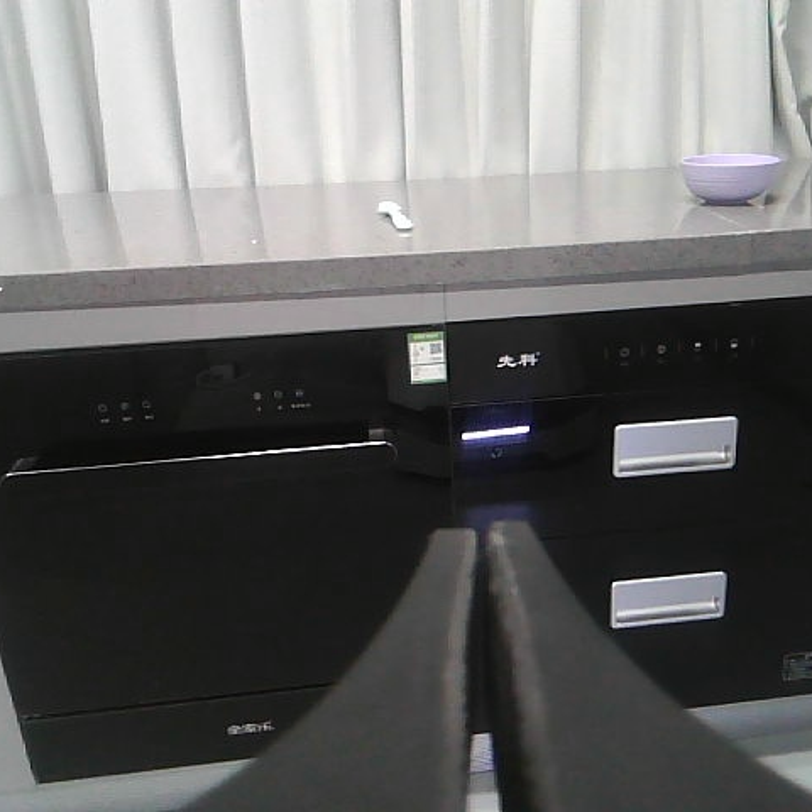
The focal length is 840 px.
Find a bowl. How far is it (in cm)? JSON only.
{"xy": [728, 178], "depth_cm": 113.1}
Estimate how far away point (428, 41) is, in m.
1.484
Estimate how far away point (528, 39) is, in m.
1.513
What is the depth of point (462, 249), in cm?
97.1
